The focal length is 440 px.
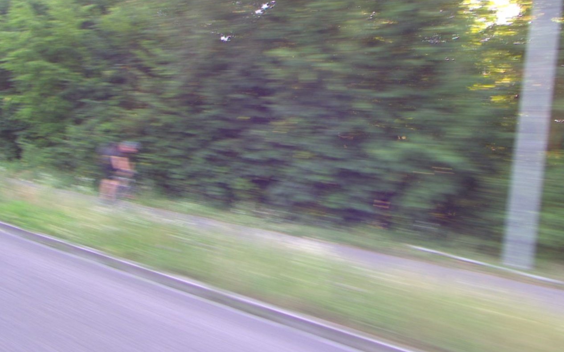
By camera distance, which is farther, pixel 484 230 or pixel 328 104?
pixel 328 104

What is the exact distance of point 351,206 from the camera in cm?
1062

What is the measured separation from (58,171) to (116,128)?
14.1 feet

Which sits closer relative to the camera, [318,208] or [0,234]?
[0,234]

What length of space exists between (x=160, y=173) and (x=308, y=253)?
375 inches

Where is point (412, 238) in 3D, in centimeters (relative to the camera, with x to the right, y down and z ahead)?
(321, 147, 1069)

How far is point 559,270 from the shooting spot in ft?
26.9

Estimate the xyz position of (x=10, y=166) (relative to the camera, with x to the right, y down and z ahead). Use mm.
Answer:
(-10805, -357, 17879)

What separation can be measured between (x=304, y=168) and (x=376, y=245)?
8.41ft

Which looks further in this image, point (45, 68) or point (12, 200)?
point (45, 68)

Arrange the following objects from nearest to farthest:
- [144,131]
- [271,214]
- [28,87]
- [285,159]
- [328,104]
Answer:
[328,104], [285,159], [271,214], [144,131], [28,87]

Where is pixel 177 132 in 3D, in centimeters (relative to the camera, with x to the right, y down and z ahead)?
(-321, -127, 1365)

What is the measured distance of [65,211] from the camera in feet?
27.6

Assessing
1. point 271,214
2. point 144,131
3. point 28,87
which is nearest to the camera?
point 271,214

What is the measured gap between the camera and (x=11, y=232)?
7948 millimetres

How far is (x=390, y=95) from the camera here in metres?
10.4

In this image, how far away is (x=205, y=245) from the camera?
273 inches

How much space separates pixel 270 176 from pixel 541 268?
22.5 feet

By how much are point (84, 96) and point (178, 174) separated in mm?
5521

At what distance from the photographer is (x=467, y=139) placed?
9141 millimetres

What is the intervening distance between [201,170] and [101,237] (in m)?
5.48

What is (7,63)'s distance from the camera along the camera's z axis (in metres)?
17.0

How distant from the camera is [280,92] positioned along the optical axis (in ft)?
39.7
